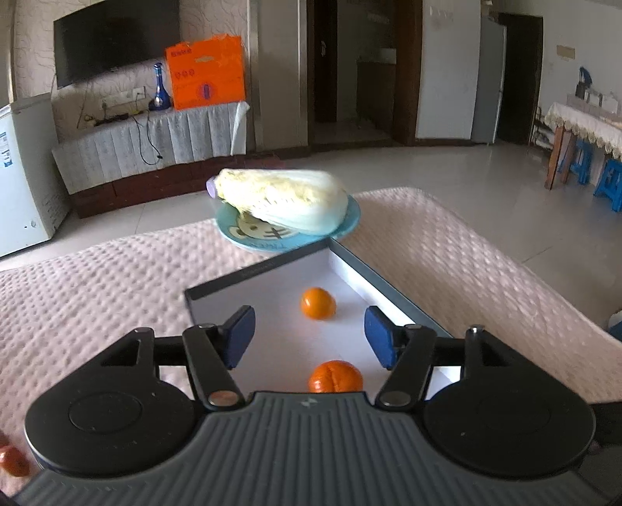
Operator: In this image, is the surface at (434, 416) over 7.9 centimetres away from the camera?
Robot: nope
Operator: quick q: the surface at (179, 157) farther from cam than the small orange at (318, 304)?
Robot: yep
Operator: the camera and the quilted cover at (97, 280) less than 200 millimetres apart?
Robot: nope
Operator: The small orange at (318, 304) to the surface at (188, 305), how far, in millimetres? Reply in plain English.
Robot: Taking depth into account, the small orange at (318, 304) and the surface at (188, 305) are 124 millimetres apart.
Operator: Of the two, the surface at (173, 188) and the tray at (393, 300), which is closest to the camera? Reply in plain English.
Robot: Depth-wise, of the surface at (173, 188) and the tray at (393, 300), the nearer is the tray at (393, 300).
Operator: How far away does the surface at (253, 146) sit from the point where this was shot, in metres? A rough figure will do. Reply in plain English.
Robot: From the lens, the surface at (253, 146) is about 1.94 metres away.
